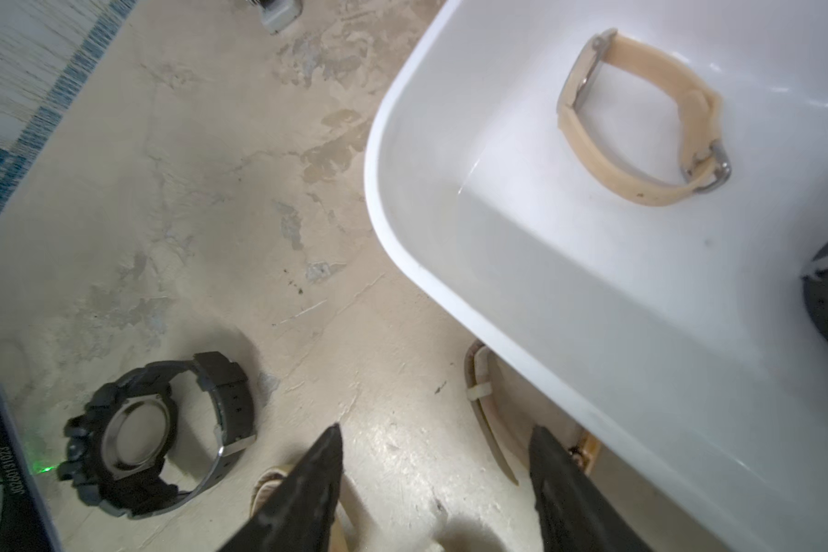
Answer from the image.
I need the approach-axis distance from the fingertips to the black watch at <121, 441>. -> 4.9 centimetres
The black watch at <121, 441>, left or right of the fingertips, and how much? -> left by 17.3 centimetres
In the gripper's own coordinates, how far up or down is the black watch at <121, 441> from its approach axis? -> down by 6.4 centimetres
